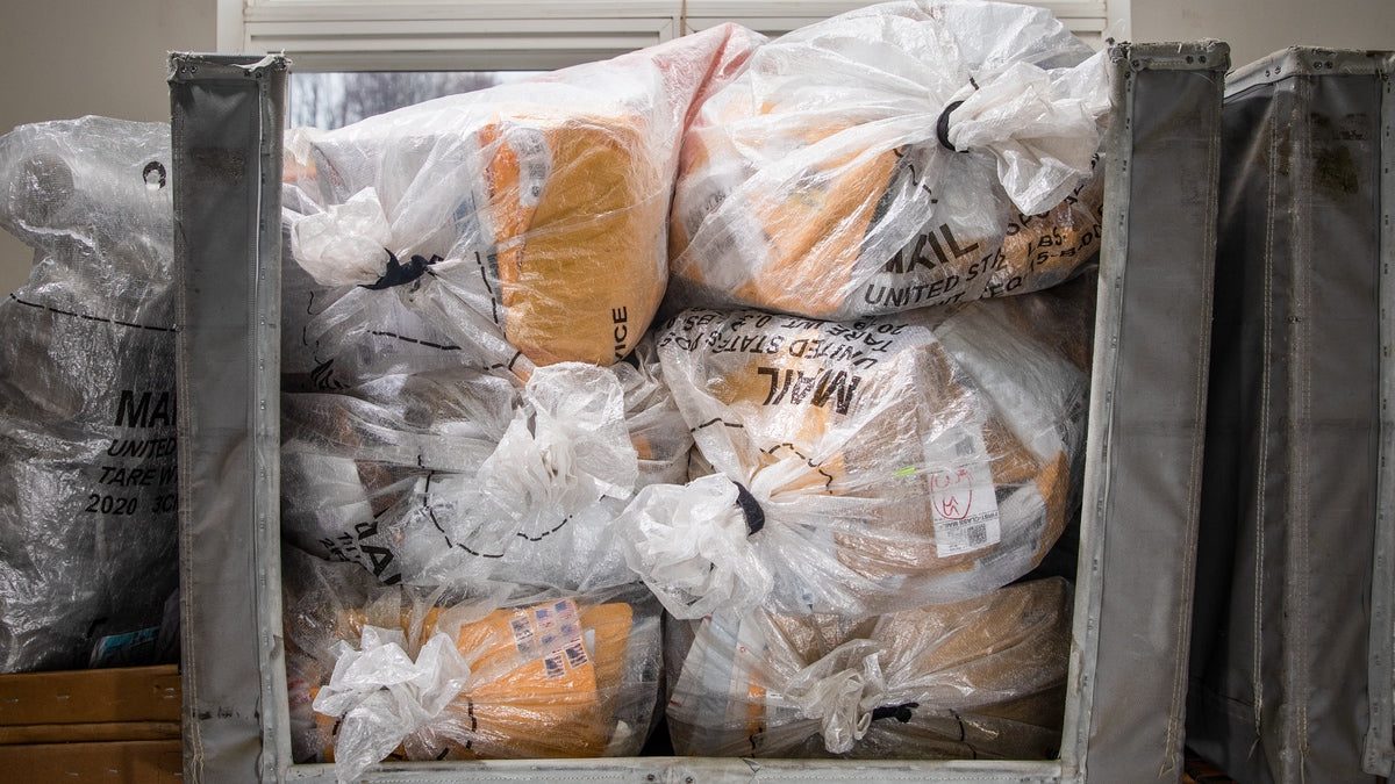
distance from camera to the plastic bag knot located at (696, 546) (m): 1.2
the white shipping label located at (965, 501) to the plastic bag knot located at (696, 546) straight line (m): 0.3
